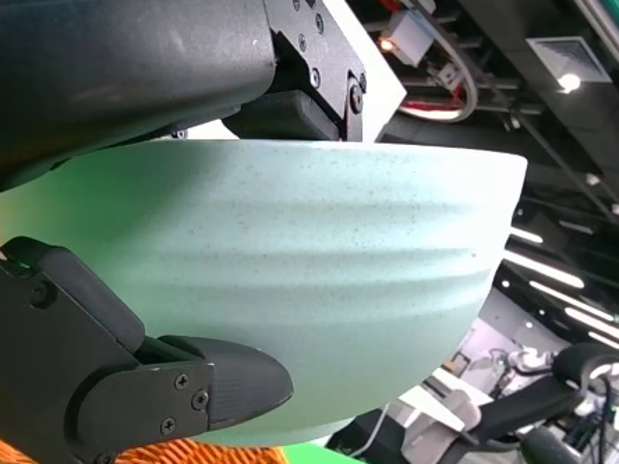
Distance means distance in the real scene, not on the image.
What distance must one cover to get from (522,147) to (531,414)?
4360 mm

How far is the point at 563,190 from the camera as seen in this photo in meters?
5.768

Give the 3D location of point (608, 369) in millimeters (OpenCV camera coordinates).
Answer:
(1081, 500, 1991)

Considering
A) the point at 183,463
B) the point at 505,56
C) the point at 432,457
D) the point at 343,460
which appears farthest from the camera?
the point at 505,56

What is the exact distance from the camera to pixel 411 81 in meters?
5.609

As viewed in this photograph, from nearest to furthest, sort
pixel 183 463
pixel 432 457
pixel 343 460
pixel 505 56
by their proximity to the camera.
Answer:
pixel 183 463 < pixel 343 460 < pixel 432 457 < pixel 505 56

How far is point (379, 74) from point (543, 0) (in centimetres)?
230.0

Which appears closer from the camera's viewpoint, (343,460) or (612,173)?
(343,460)

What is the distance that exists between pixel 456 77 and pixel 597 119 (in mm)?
1273

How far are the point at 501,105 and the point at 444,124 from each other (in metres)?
0.951

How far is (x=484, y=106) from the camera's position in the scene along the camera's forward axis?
520.5 cm

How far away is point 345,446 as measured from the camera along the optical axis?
4.280 feet

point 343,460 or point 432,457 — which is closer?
point 343,460

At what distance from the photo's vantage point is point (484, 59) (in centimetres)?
488.3

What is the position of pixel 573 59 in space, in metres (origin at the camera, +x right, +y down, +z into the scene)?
(1.910, -1.252, 4.004)

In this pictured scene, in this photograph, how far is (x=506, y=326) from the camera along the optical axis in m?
6.053

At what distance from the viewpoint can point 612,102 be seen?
4.460 m

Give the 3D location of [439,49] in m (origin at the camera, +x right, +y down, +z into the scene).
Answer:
(1.192, -1.677, 5.056)

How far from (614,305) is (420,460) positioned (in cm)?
536.0

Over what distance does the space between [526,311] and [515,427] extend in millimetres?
4754

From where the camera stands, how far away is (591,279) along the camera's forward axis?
240.40 inches

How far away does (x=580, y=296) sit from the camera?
619.2cm
